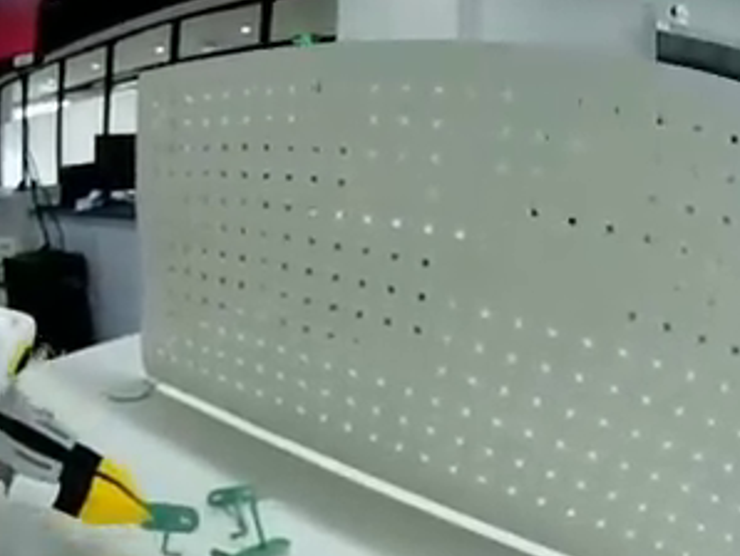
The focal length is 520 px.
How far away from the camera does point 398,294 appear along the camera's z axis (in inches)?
15.92

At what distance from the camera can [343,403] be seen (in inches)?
17.53

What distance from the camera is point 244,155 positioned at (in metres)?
0.459

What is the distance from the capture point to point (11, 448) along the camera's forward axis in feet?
0.821

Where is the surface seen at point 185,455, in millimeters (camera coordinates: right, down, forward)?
(-174, 166, 453)

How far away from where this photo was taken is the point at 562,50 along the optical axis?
0.314 m

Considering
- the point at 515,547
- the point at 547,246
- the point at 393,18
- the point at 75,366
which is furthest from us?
the point at 393,18

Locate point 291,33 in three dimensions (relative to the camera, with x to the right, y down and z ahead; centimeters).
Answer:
(-52.8, -192.6, 375.1)

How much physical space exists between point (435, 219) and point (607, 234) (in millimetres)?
123

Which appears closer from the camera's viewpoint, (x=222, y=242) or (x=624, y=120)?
(x=624, y=120)

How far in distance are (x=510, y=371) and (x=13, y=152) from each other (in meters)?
6.492

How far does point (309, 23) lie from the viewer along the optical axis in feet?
12.020

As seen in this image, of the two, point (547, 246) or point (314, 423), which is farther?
point (314, 423)

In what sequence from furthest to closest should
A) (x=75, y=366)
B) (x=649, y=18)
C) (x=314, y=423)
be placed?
(x=649, y=18)
(x=75, y=366)
(x=314, y=423)

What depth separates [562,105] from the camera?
322mm

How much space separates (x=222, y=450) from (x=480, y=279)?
29.1 cm

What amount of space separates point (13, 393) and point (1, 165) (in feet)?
21.164

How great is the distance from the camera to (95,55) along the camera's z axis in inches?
187.73

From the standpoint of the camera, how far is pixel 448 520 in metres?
0.404

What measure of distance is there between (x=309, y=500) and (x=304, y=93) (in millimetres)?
342

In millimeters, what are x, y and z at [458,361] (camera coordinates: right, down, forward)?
(67, 60, 387)

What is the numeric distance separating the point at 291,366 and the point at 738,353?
1.212 feet

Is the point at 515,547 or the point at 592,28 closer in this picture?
the point at 515,547
